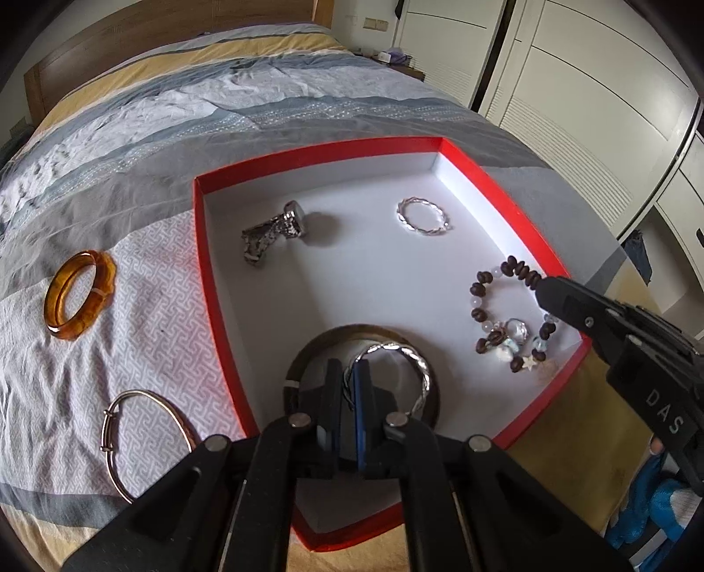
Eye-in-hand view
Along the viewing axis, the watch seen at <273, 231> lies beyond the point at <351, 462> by 56 millimetres.
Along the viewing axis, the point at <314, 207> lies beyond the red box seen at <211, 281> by 72 millimetres.
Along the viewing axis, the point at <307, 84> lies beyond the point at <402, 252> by 220 millimetres.
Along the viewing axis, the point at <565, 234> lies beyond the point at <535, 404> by 122 millimetres.
